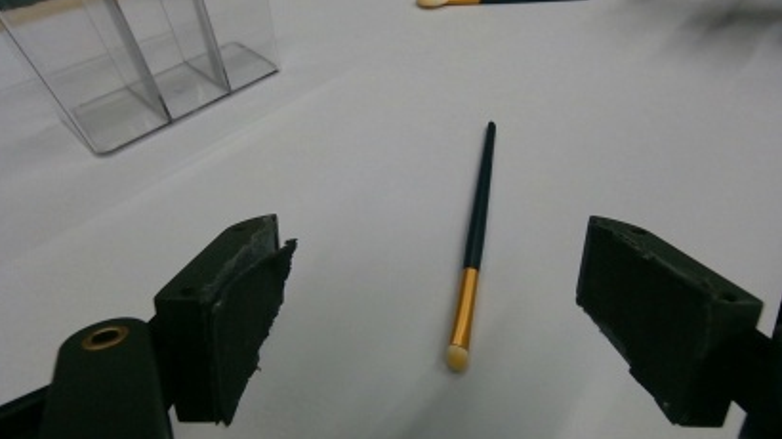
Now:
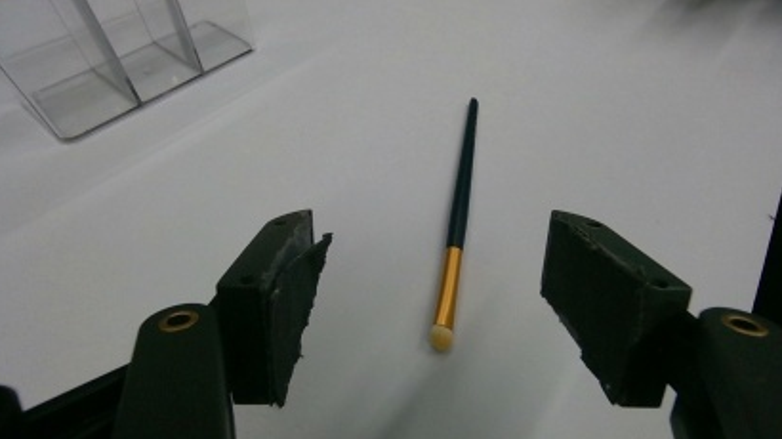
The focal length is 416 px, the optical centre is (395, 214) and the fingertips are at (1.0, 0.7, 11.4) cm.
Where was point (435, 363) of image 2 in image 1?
[450, 382]
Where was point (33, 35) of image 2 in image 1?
[76, 54]
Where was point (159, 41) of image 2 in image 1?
[190, 60]
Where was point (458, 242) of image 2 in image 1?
[474, 263]
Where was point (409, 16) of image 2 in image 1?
[430, 39]
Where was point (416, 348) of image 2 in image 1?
[430, 367]
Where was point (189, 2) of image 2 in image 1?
[220, 24]
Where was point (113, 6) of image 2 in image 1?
[149, 27]
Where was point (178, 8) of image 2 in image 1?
[210, 29]
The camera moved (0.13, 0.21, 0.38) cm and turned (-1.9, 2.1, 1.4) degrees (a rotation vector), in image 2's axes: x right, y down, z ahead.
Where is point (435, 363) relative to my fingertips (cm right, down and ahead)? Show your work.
In image 1: (450, 382)
Lens distortion: small
Corrected for the turn = (450, 382) rotated by (1.9, -2.1, -1.4) degrees = (438, 364)
Shift in x = 438 - 435 = 3 px, too small to triangulate
Depth by eye: about 15.4 cm
Right of the camera = (x - centre x) * depth / focal length = (435 - 395) * 15.4 / 416 = 1.5 cm
Down from the camera = (y - centre y) * depth / focal length = (363 - 214) * 15.4 / 416 = 5.5 cm
From the fingertips = (right, down, depth) - fingertips = (1.5, 5.5, 15.4) - (1.0, 0.7, 11.4) = (0.5, 4.8, 4.0) cm
Between the fingers? no
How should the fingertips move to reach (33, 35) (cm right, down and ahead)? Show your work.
In image 1: (76, 54)
Lens distortion: small
Corrected for the turn = (76, 54) rotated by (1.9, -2.1, -1.4) degrees = (42, 41)
Shift in x = 42 - 33 = 9 px, too small to triangulate
Depth by eye: about 18.5 cm
Right of the camera: about -16.3 cm
Down from the camera: about -8.0 cm
From the fingertips = (right, down, depth) - fingertips = (-16.3, -8.0, 18.5) - (1.0, 0.7, 11.4) = (-17.3, -8.7, 7.1) cm
Between the fingers? no
